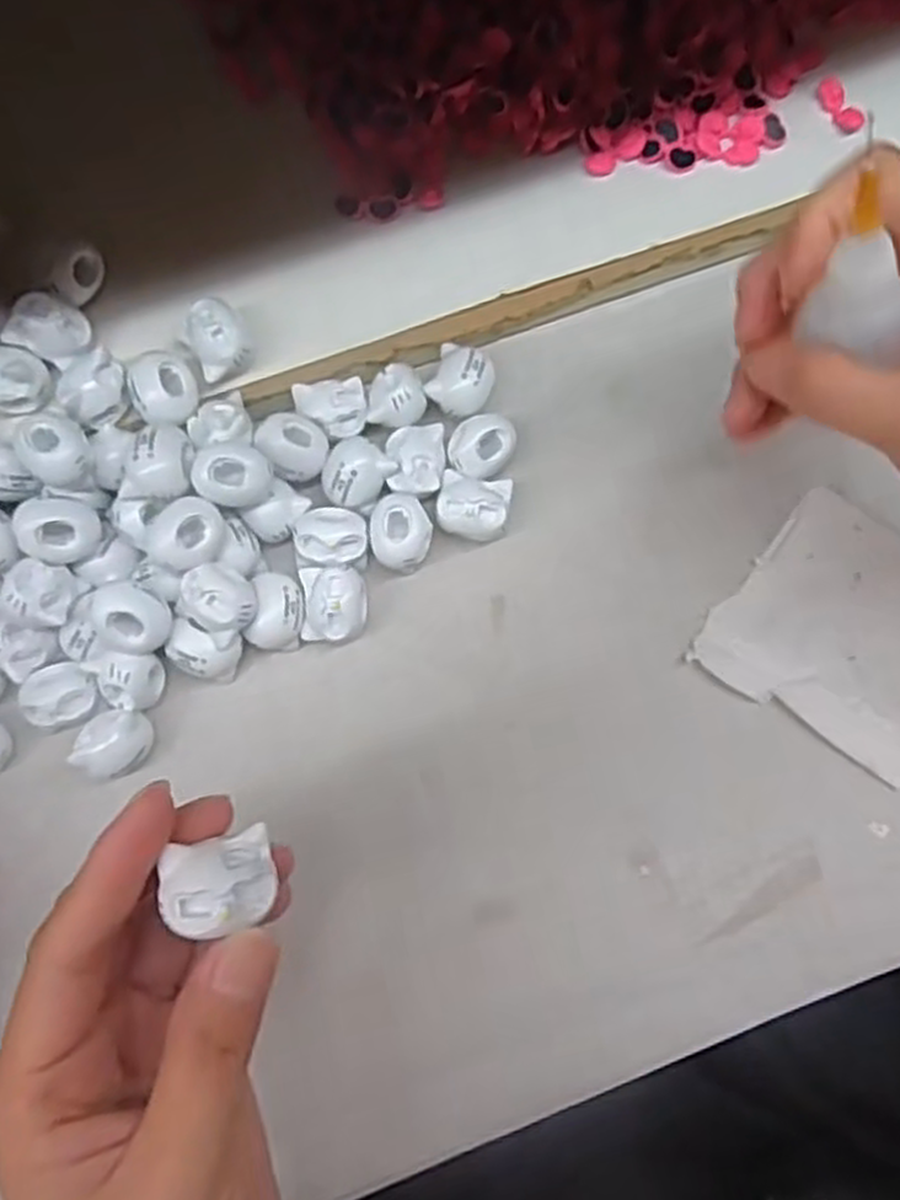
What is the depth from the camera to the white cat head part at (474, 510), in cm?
31.1
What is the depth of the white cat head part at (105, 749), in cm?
29.2
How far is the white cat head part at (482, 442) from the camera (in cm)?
31.4
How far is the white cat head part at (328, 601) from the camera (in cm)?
30.2
